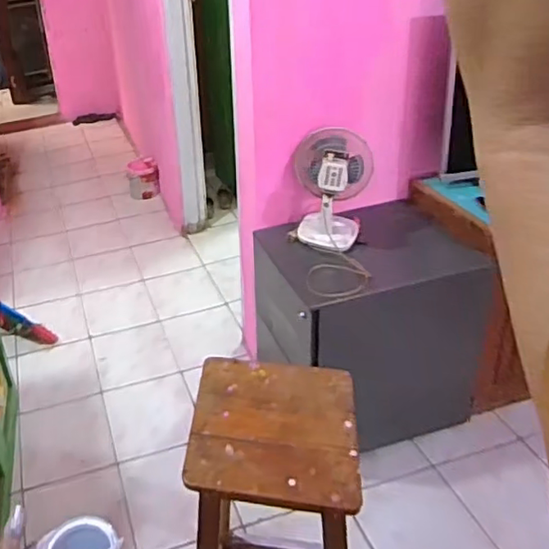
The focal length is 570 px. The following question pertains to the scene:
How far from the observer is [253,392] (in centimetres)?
122.0

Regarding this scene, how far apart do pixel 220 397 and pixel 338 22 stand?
0.981 meters

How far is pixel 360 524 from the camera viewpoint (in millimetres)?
1733

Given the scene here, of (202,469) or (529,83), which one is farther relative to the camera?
(202,469)

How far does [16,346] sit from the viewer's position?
2.279 m

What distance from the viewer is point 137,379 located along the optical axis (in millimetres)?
2252

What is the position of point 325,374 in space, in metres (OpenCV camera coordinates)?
(0.081, 0.179, 1.224)

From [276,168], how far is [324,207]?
18.5cm

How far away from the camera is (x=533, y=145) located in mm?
273

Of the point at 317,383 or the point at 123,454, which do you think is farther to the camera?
the point at 123,454

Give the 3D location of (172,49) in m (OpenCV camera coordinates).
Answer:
(-0.445, -0.989, 2.367)

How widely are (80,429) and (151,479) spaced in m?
0.269

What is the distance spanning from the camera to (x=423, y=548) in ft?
5.599

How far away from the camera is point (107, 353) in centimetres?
241.3

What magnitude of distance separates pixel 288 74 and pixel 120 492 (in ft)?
4.384

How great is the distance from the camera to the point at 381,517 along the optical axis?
173.0cm

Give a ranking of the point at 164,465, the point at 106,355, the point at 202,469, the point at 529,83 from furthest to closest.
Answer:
the point at 106,355 → the point at 164,465 → the point at 202,469 → the point at 529,83

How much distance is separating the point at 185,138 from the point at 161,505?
1513 mm

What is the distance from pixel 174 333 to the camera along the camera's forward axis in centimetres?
233.6

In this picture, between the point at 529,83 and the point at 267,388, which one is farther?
the point at 267,388

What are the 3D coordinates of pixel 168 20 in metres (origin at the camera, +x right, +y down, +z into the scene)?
(-0.455, -1.108, 2.315)

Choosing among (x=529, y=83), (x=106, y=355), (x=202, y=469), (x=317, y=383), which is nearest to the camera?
(x=529, y=83)

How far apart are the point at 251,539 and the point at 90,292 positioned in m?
1.251
